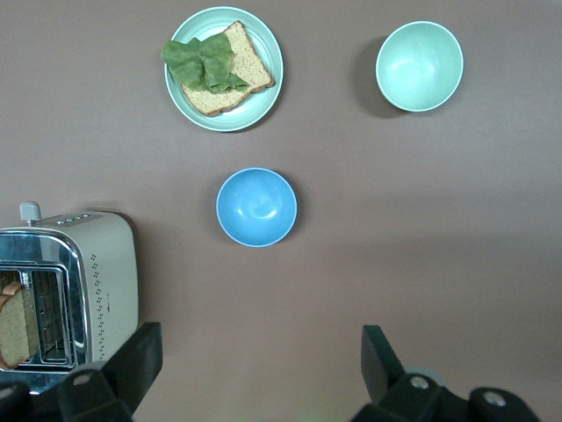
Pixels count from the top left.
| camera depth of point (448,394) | 11 centimetres |
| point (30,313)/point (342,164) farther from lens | point (342,164) |
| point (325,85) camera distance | 59 centimetres |
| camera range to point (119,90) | 60 centimetres |
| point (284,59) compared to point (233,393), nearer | point (284,59) |
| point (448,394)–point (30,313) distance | 56 centimetres |
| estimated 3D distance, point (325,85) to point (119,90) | 36 centimetres |
